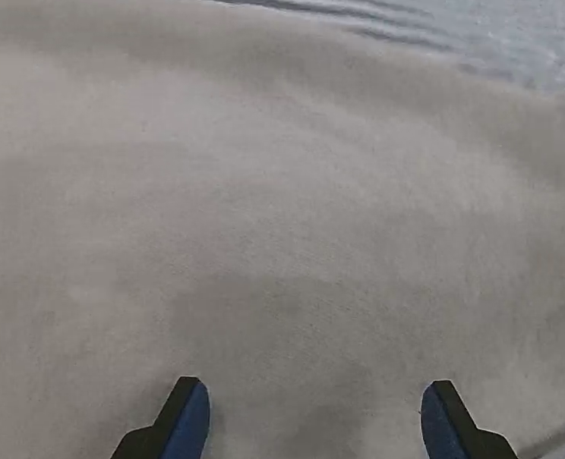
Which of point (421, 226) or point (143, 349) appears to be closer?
point (143, 349)

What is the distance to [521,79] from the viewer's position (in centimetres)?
29.9

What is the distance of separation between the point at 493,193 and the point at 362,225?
82 mm

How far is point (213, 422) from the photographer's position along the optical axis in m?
0.133

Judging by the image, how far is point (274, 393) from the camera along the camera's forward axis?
143mm

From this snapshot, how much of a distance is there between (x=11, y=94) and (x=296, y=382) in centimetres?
16.0

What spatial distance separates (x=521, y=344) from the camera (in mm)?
180

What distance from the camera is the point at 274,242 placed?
0.549ft

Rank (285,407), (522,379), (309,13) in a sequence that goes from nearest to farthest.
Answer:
1. (285,407)
2. (522,379)
3. (309,13)

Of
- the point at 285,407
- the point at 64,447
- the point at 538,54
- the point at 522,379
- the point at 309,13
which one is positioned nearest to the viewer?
the point at 64,447

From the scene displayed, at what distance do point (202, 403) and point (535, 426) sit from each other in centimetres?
14.2

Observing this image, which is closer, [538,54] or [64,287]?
[64,287]

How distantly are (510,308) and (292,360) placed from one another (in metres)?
0.105

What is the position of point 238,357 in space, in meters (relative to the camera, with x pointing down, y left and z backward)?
(0.041, 0.014, -0.145)

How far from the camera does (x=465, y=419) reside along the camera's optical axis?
92 mm

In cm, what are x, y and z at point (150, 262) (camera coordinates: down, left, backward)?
(1.0, 4.4, -15.1)

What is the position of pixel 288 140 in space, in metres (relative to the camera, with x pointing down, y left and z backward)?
(-0.037, -0.002, -0.192)

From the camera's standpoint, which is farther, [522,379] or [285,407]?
[522,379]

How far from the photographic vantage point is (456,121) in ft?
0.770

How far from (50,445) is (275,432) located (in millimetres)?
70

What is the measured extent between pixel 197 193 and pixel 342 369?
0.081 m

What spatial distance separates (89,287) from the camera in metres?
0.140

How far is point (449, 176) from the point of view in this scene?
0.211 meters
